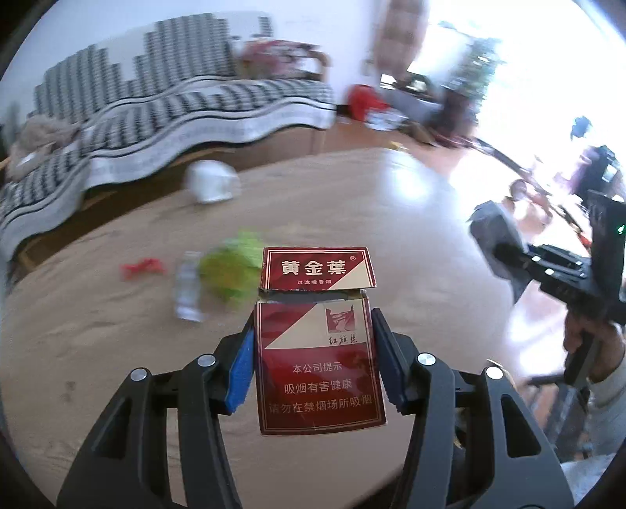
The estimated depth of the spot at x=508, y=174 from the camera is 216.0 cm.
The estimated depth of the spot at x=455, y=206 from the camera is 49.5 cm.
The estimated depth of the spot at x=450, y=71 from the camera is 162.1 cm.
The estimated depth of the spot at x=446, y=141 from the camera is 205.1 cm.
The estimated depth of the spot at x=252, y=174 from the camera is 46.0 cm.
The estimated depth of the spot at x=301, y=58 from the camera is 89.9 cm.
